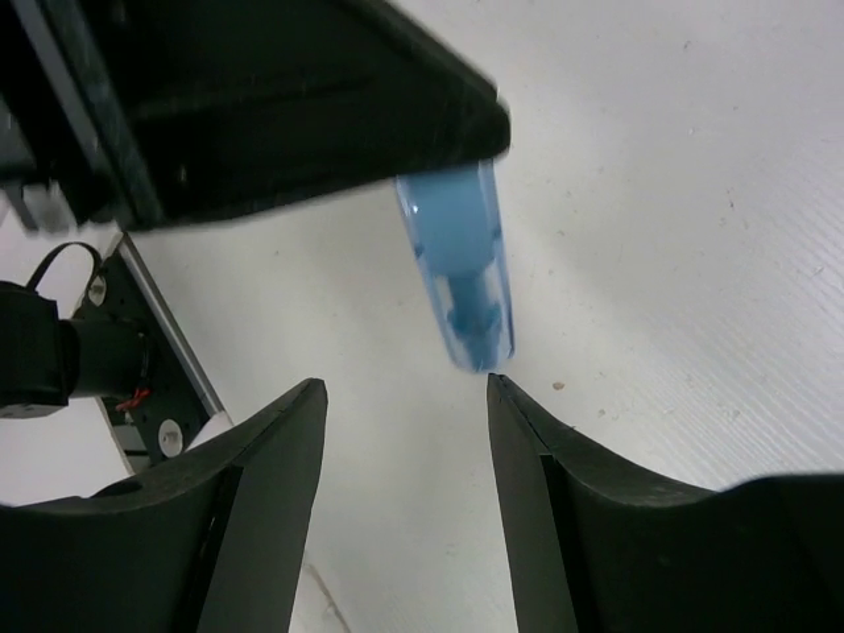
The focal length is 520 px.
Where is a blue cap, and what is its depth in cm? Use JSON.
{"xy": [452, 218], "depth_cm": 13.6}
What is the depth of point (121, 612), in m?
0.056
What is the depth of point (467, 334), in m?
0.154
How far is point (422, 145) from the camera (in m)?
0.121
